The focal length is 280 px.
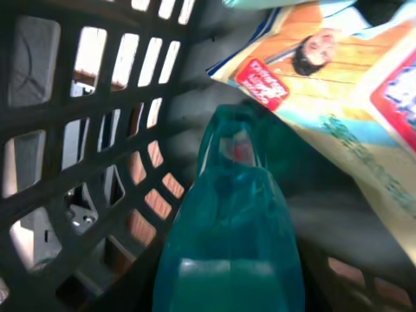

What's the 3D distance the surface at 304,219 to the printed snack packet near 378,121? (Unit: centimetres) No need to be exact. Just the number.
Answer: 9
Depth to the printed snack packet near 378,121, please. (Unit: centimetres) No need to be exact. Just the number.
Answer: 13
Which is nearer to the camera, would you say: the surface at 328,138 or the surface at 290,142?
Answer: surface at 328,138
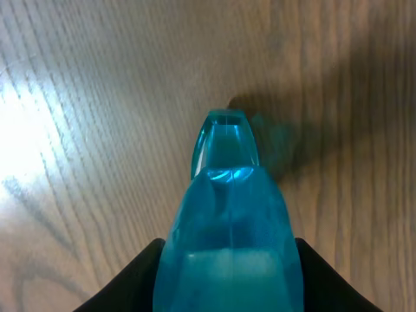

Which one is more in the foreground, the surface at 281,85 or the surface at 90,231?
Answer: surface at 281,85
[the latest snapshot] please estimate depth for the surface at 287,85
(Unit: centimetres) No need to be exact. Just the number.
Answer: 19
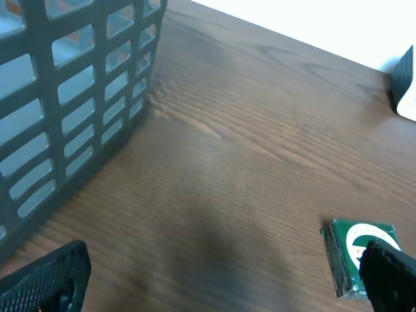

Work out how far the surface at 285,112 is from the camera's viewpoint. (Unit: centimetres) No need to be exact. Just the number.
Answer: 38
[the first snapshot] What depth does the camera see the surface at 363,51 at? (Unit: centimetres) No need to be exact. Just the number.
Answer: 13
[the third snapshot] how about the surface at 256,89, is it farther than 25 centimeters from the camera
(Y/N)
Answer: Y
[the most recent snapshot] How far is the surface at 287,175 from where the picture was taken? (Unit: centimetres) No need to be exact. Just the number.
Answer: 31
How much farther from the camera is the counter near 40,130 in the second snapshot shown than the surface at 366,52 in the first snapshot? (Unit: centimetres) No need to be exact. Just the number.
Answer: 7
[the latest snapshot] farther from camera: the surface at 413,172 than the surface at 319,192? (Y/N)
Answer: Y
